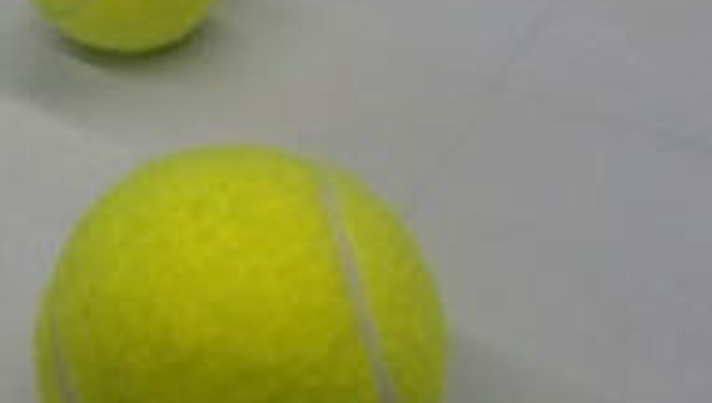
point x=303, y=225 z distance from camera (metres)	0.111
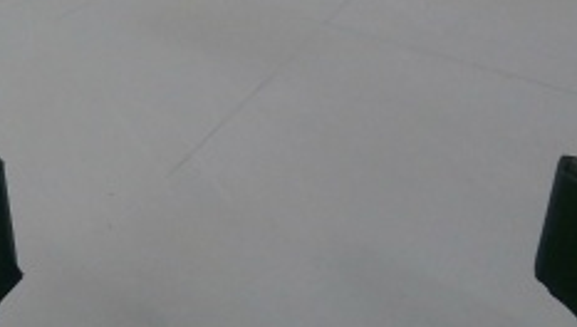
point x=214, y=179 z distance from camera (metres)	0.190
